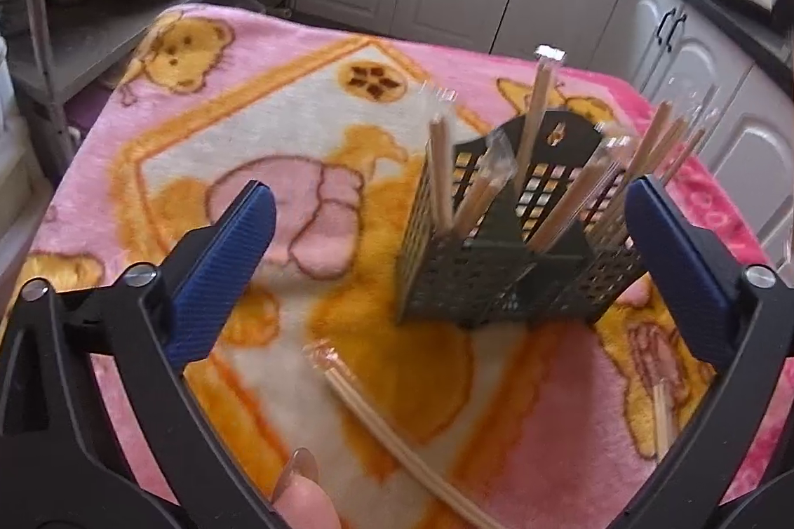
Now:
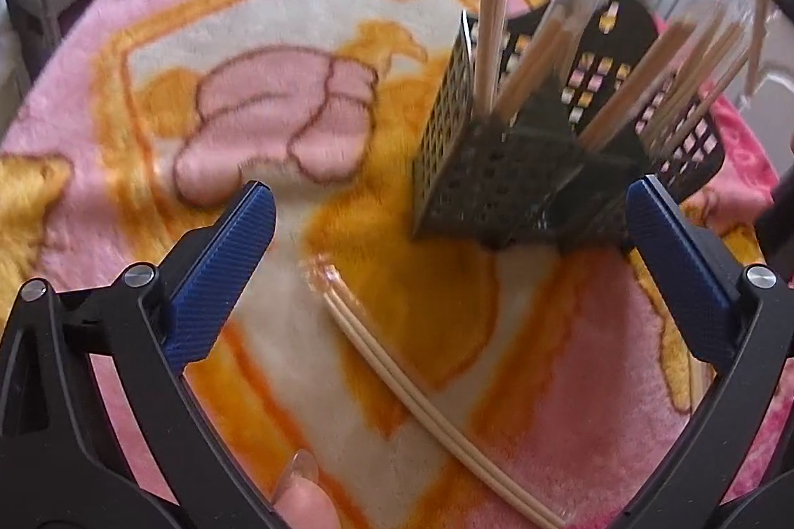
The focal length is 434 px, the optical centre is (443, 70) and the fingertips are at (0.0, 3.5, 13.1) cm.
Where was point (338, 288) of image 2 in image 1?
[337, 366]
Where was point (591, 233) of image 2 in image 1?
[556, 311]
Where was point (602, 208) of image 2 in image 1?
[561, 291]
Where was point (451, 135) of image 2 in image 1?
[421, 244]
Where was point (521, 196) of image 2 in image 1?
[485, 288]
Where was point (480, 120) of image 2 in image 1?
[442, 237]
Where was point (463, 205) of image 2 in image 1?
[439, 296]
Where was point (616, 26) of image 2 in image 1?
[564, 139]
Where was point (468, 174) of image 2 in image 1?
[439, 273]
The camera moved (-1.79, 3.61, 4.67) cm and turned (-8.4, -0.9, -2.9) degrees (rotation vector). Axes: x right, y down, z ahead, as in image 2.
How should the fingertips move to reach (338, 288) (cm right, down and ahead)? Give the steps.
Match in image 1: (337, 366)
Lens distortion: too large to triangulate
Estimated depth ≈ 21.3 cm
Right of the camera ≈ -5.8 cm
Down from the camera ≈ 12.0 cm
Offset = (right, down, depth) - fingertips = (-5.8, 12.0, 21.3) - (0.0, 3.5, 13.1) = (-5.8, 8.5, 8.2) cm
Would the fingertips close on that exact spot? no
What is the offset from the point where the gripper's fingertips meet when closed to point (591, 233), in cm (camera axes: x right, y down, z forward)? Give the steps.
Match in image 1: (556, 311)
Lens distortion: large, but it has little effect on this depth
With the camera's turn undone = (556, 311) rotated by (8.4, 0.9, 2.9) degrees = (545, 239)
Disparity in x = 545 - 591 = -46 px
Pixels from centre = 545 - 443 = 102 px
Depth = (focal length · move right - pixels from centre · move ahead) / disparity = (434 · (-1.79) - 102 · 4.67) / (-46) = (-776.86 - 476.34) / (-46) = -1253.2 / (-46) = 27.2 cm
Right of the camera ≈ 10.2 cm
Down from the camera ≈ 11.3 cm
Offset = (right, down, depth) - fingertips = (10.2, 11.3, 27.2) - (0.0, 3.5, 13.1) = (10.2, 7.8, 14.1) cm
Would the fingertips close on that exact spot? no
